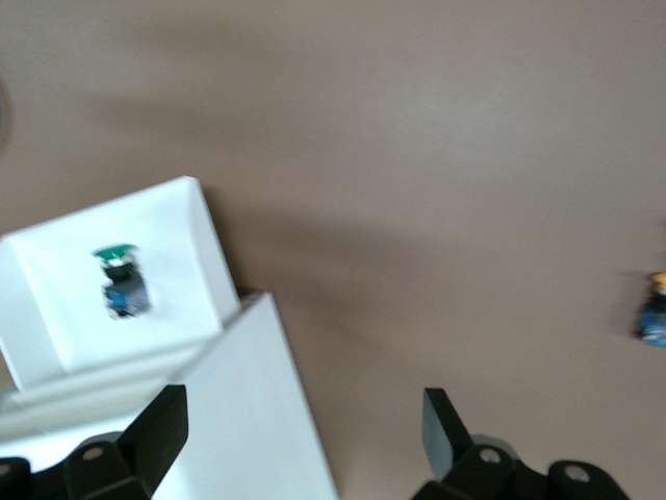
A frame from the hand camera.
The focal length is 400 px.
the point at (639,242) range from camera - 45.8 cm
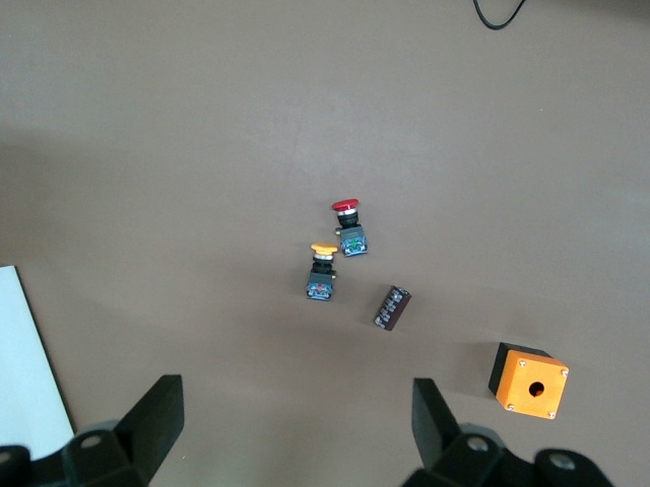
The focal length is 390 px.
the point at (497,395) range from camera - 57.5 cm
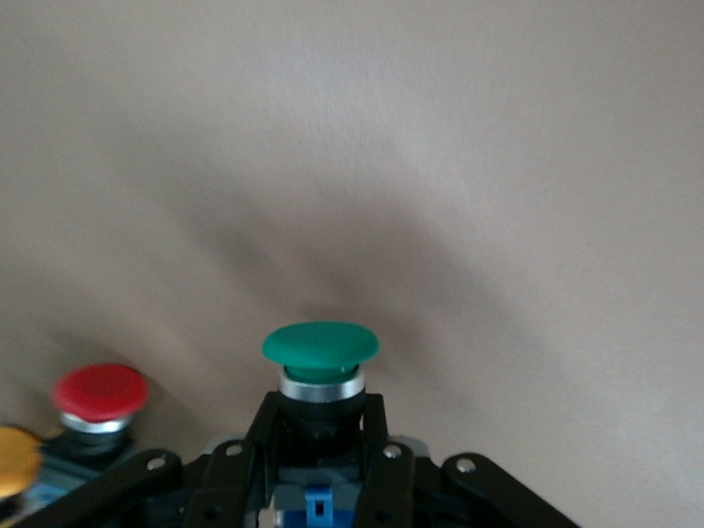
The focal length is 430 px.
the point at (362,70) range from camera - 18.8 cm
